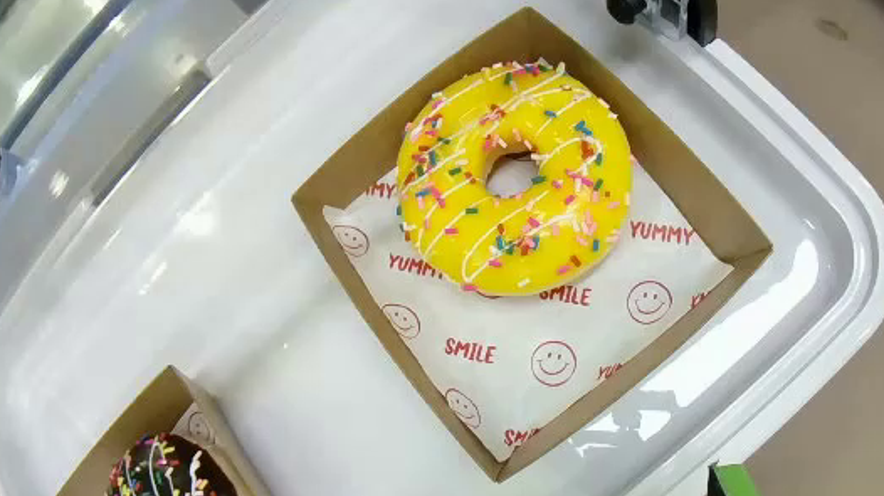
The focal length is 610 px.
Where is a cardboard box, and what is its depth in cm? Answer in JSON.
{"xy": [525, 36], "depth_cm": 24.1}
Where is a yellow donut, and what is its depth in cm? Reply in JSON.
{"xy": [525, 244], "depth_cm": 21.3}
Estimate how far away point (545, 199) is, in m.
0.22
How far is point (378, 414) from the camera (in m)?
0.25
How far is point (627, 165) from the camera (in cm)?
22.1
